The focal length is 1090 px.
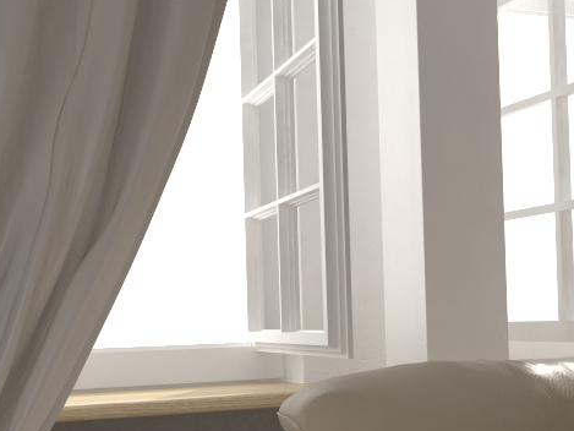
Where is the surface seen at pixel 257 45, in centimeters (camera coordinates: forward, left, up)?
(269, 7, 41)

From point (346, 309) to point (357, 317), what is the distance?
0.64 metres

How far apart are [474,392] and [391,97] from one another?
134 centimetres

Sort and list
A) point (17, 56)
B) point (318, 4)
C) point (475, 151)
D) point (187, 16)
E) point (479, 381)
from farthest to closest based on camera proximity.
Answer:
point (475, 151), point (318, 4), point (187, 16), point (17, 56), point (479, 381)

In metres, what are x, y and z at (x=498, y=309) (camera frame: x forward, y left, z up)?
(2.32, -0.46, -0.20)

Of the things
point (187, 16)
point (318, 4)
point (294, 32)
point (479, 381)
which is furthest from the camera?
point (294, 32)

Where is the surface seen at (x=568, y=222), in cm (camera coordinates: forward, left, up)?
(255, -67, -1)

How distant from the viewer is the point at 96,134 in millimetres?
1668

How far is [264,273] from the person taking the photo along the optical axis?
2.64 metres

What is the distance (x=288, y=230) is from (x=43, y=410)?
0.81 metres

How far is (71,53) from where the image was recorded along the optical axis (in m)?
1.73

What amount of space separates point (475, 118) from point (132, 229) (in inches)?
37.0

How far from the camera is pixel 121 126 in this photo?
1759mm

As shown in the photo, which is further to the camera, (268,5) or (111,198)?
(268,5)

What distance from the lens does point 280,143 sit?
7.60 ft

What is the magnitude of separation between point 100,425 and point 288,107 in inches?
31.3

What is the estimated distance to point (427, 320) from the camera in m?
2.26

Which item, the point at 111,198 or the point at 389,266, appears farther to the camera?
the point at 389,266

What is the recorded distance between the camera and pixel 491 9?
93.8 inches

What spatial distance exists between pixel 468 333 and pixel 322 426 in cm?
118

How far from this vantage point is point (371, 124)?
2659mm

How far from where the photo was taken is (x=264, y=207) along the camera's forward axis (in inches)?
94.8

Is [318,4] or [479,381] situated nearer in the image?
[479,381]
